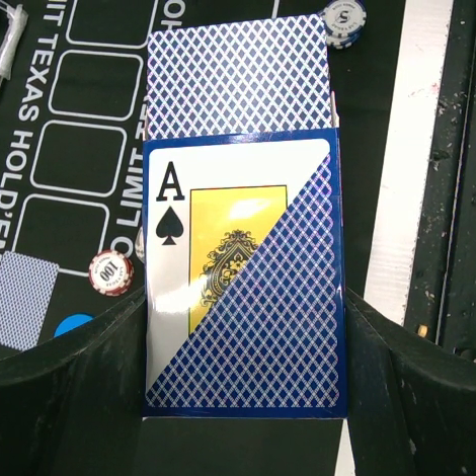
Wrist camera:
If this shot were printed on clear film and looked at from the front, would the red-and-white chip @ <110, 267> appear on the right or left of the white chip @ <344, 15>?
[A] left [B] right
[A] left
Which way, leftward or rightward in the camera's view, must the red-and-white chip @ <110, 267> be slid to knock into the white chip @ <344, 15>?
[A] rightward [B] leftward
[A] rightward
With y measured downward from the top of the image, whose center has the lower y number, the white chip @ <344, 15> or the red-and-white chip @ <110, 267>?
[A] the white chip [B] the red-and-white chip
[A] the white chip
